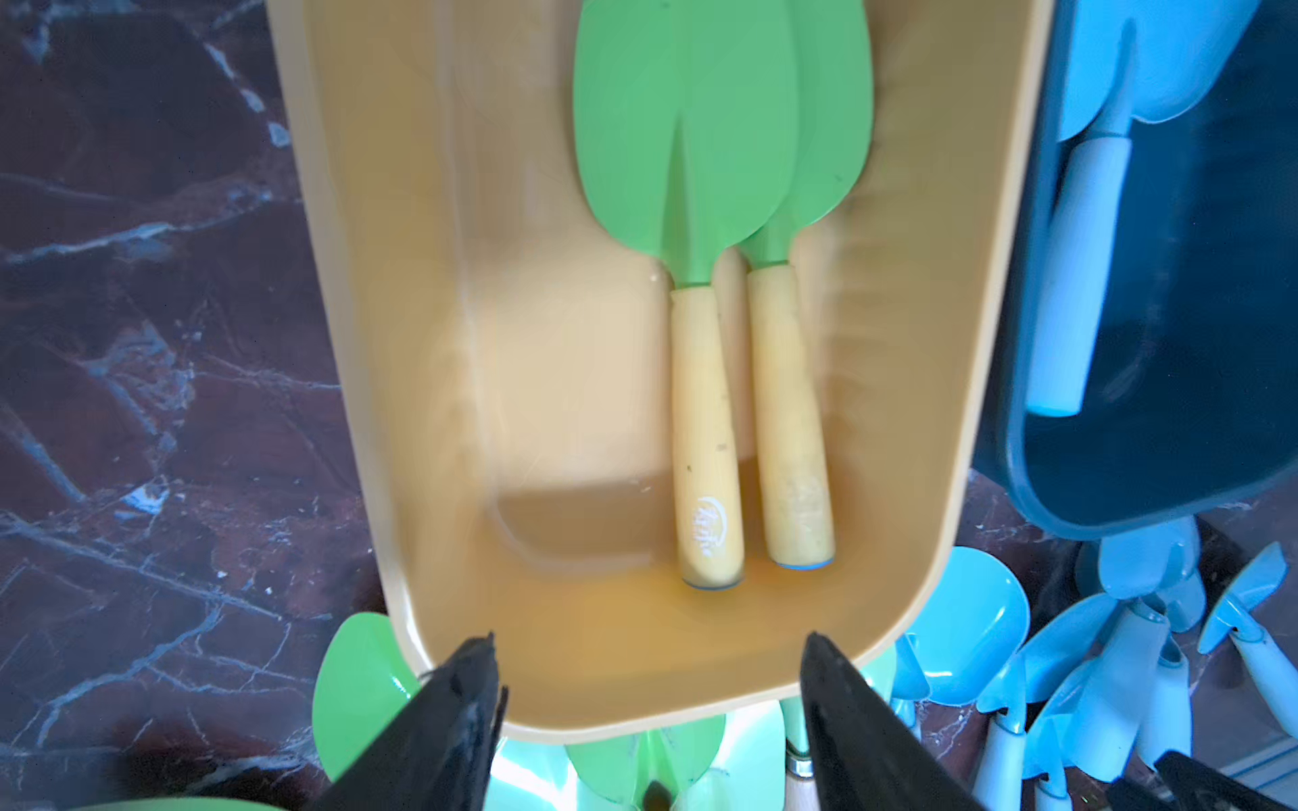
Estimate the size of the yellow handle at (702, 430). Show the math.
Real size: about 9.7 cm
Endpoints: (693, 288), (713, 588)
Apparent size = sqrt((713 - 693)^2 + (588 - 288)^2) = 301 px
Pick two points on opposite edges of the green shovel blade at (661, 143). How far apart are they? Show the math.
Real size: about 6.9 cm
Endpoints: (576, 143), (796, 143)
Apparent size = 796 - 576 = 220 px
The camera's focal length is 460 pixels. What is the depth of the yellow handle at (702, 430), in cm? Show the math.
Depth = focal length * real size / apparent size = 460 * 9.7 / 301 = 14.8 cm
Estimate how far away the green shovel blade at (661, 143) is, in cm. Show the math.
Depth = focal length * real size / apparent size = 460 * 6.9 / 220 = 14.4 cm
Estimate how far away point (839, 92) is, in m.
0.146
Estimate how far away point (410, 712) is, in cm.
7.3
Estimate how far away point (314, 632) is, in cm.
17.6
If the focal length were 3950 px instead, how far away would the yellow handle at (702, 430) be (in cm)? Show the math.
Depth = focal length * real size / apparent size = 3950 * 9.7 / 301 = 127.3 cm
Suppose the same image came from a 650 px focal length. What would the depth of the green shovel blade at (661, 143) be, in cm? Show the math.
Depth = focal length * real size / apparent size = 650 * 6.9 / 220 = 20.4 cm
